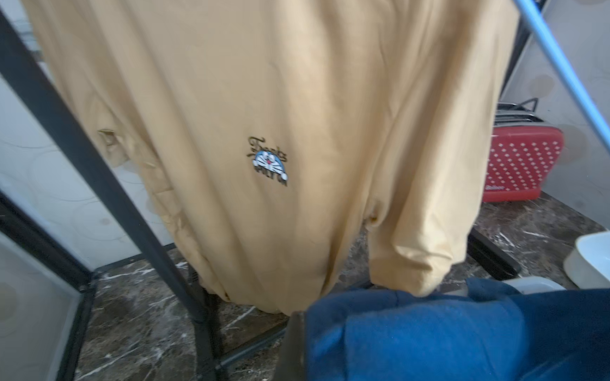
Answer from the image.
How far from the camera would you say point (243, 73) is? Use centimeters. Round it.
That's 18 centimeters.
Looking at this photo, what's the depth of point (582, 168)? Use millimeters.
Depth: 613 millimeters.
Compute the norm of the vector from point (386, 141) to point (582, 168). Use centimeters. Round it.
They're about 80 centimeters apart.
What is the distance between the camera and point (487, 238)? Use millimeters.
Somewhere near 497 millimeters.
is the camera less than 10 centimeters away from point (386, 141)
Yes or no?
no
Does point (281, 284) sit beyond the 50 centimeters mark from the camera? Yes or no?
no
